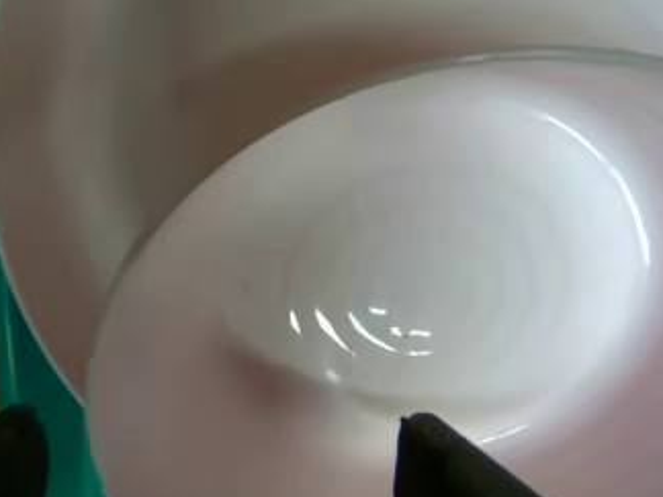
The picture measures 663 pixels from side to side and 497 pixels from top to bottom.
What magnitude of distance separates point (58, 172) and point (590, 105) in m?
0.100

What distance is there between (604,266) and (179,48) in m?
0.096

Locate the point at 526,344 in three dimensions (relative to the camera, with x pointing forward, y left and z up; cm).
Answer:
(15.3, -4.1, -2.0)

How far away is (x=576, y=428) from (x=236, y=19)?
115 mm

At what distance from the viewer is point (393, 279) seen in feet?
0.473

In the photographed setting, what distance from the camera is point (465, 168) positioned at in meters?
0.134

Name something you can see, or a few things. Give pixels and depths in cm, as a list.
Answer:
- plate (426, 244): 14.1 cm

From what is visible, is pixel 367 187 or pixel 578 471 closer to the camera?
pixel 367 187

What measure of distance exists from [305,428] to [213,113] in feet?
0.238

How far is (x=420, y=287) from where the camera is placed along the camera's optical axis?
0.477 feet

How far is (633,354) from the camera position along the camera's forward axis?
0.501 feet

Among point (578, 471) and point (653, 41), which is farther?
point (578, 471)

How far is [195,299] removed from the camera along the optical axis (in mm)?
135

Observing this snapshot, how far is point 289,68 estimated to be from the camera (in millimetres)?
123

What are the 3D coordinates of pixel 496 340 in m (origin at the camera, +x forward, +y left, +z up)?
(0.152, -0.034, -0.019)

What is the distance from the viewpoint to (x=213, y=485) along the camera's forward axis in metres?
0.129

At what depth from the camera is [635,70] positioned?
0.125 m

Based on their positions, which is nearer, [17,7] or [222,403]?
[17,7]
